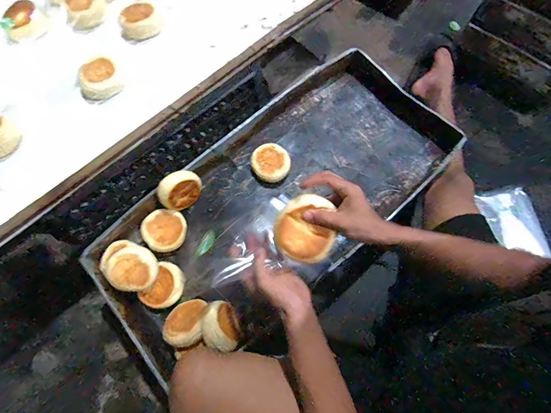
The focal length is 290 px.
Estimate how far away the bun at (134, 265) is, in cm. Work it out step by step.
Endpoints: (103, 271), (158, 271)
Real size ≈ 11.7 cm
Size in pixels = 158 − 103 = 55 px
Depth = focal length × real size / size in pixels = 290 × 11.7 / 55 = 61.7 cm
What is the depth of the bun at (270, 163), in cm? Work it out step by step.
Endpoints: (250, 162), (291, 162)
Real size ≈ 9.9 cm
Size in pixels = 291 − 250 = 41 px
Depth = focal length × real size / size in pixels = 290 × 9.9 / 41 = 70.0 cm
